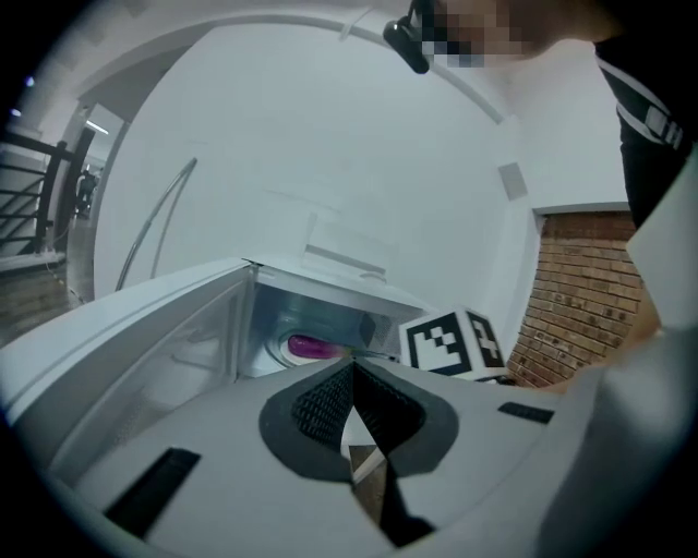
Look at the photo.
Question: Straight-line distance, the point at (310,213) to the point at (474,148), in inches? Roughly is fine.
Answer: 40 in or so.

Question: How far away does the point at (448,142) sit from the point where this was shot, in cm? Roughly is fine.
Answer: It's about 63 cm away.

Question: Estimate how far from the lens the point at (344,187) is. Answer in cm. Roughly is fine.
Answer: Roughly 57 cm.

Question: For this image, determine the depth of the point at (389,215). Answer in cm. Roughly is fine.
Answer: About 62 cm from the camera.

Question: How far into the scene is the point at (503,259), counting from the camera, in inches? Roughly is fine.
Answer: 30 in or so.

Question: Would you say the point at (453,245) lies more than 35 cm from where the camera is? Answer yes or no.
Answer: Yes.

